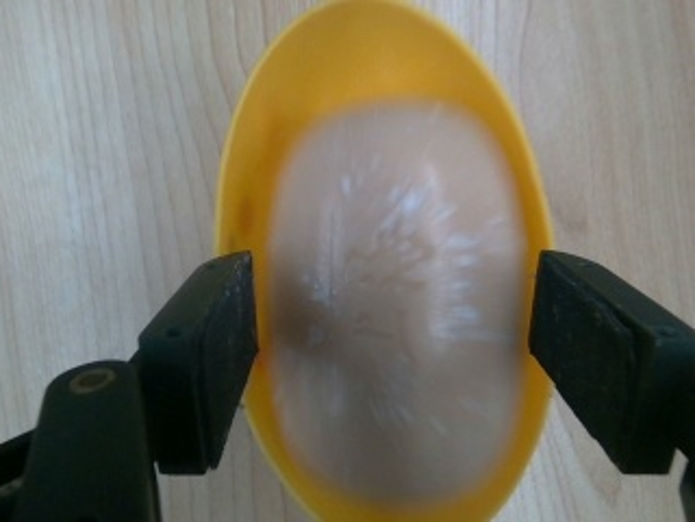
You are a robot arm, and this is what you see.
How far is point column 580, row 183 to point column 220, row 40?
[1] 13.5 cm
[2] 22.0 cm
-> [1]
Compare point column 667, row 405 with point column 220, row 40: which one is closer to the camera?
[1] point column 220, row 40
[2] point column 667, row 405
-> [2]
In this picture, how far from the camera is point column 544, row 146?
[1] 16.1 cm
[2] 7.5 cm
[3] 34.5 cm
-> [1]
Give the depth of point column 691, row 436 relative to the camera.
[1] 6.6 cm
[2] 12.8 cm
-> [1]
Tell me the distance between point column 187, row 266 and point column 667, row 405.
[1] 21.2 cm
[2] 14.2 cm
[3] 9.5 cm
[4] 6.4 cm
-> [2]
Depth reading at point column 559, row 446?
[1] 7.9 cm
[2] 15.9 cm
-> [2]
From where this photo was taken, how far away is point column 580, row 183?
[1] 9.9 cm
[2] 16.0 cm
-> [2]
